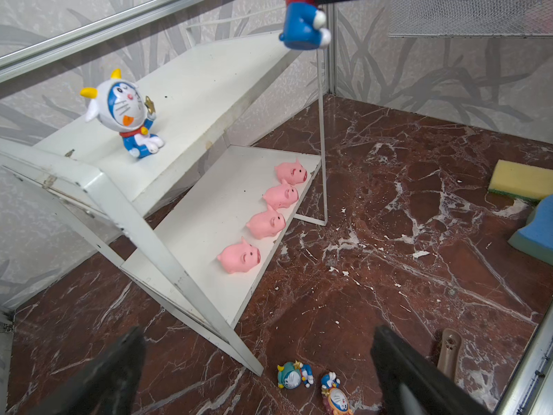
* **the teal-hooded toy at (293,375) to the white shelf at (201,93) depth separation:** 0.118 m
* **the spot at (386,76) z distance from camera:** 0.793 m
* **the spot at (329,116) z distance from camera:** 0.799 m
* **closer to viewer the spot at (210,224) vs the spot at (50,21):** The spot at (210,224)
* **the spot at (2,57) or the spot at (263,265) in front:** The spot at (263,265)
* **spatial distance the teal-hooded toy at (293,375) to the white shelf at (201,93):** 0.346 m
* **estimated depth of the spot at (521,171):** 0.481 m
